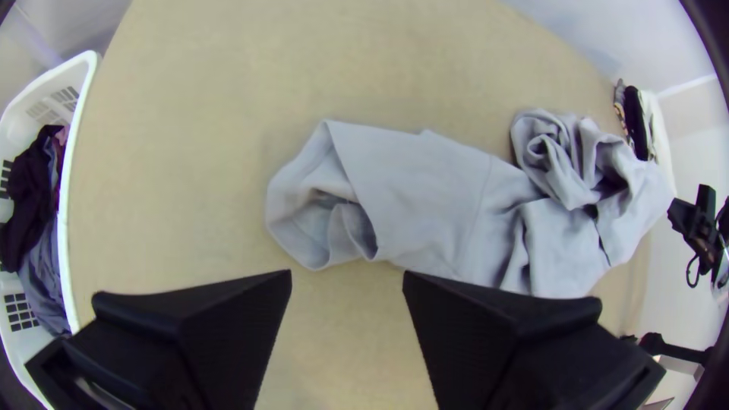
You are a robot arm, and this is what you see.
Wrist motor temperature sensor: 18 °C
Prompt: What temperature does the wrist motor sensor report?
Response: 18 °C.

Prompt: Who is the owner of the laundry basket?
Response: The photo cannot show that.

Prompt: Say how far the spot at pixel x=295, y=304 is from the spot near x=426, y=197.
Response: Around 0.123 m.

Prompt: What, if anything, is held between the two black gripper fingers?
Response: Nothing.

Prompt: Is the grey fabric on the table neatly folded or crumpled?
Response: The grey fabric is crumpled.

